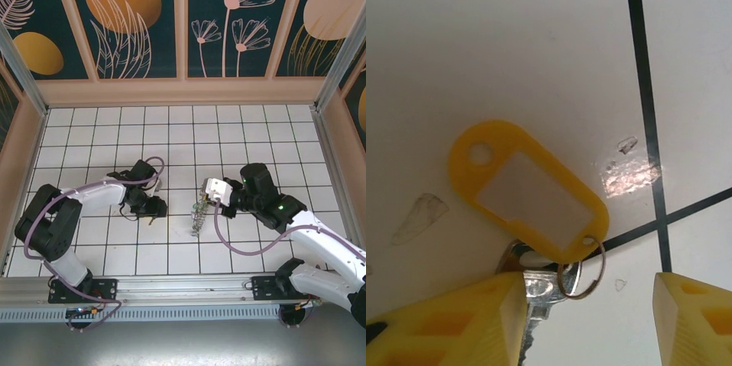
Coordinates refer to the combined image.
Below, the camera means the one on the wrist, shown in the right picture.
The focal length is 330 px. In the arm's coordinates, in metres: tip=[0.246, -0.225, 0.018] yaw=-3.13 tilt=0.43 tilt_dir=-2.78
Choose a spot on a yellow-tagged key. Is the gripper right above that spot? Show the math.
Yellow-tagged key: pixel (528, 191)
Going straight down, the gripper lands at: (580, 273)
Offset right in the image ≈ -0.015 m
Offset up in the image ≈ 0.029 m
Image right, in the arm's axes = (cos(yaw), sin(yaw)) = (cos(-3.13), sin(-3.13)) = (-1.000, -0.012)
Image up, in the arm's axes = (-sin(yaw), cos(yaw)) = (0.012, -1.000)
Move = offset right · image right + offset up · image up = -0.015 · (-1.000, -0.012) + 0.029 · (0.012, -1.000) = (0.015, -0.029) m
New position = tip + move = (0.246, -0.225) + (0.015, -0.029) = (0.261, -0.254) m
Length of the move = √(0.015² + (-0.029)²) = 0.033 m
Lined up (within 0.02 m)? 0.033 ≥ 0.02, so no
